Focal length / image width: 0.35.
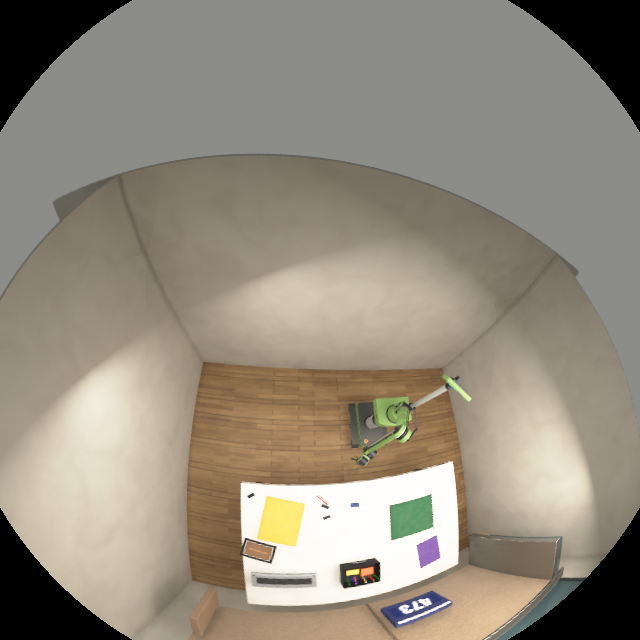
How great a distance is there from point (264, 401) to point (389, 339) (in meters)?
1.814

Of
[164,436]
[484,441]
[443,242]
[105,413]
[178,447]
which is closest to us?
[105,413]

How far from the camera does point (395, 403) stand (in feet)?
6.879

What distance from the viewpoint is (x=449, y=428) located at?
2.861 meters

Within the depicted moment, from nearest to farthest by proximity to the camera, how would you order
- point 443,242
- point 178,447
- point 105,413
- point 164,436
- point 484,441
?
1. point 105,413
2. point 443,242
3. point 164,436
4. point 178,447
5. point 484,441

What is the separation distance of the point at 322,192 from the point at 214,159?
676 millimetres

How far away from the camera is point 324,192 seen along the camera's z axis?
1.182 metres

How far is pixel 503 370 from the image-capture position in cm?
216.8

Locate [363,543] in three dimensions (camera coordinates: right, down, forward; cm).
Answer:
(41.4, 212.8, 133.7)

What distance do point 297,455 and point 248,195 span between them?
277.7cm

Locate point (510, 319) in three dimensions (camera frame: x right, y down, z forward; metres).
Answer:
(2.430, -0.006, 2.127)

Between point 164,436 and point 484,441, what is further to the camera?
point 484,441

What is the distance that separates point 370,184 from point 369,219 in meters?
0.251

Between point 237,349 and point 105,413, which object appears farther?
point 237,349

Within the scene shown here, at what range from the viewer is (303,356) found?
9.389 feet

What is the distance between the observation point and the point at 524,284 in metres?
1.795

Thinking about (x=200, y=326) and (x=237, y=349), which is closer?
(x=200, y=326)

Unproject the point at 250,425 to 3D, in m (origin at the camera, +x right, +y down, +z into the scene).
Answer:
(-0.900, 1.367, 2.582)

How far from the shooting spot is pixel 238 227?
1341mm

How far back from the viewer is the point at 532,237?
129.0 centimetres

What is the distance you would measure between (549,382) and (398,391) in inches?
86.56

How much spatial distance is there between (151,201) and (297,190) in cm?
101.1

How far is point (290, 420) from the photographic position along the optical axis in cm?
271.3
